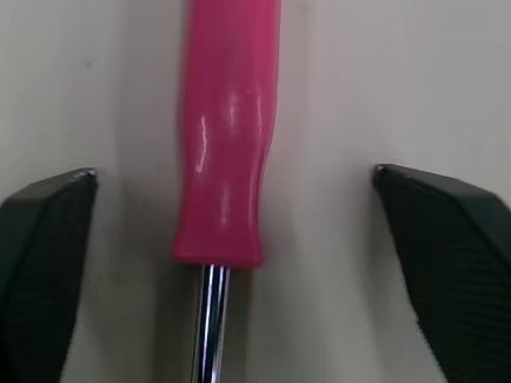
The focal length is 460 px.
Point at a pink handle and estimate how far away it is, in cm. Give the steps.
Location: (233, 31)
Edge pixels: (185, 68), (276, 74)
Size in pixels = √((276 - 185)² + (74 - 68)²) = 91 px
Real size ≈ 1.8 cm
Depth = focal length · real size / size in pixels = 460 · 1.8 / 91 = 9.1 cm
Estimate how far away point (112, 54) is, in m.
0.106
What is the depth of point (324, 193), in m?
0.099
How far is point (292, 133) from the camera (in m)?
0.102
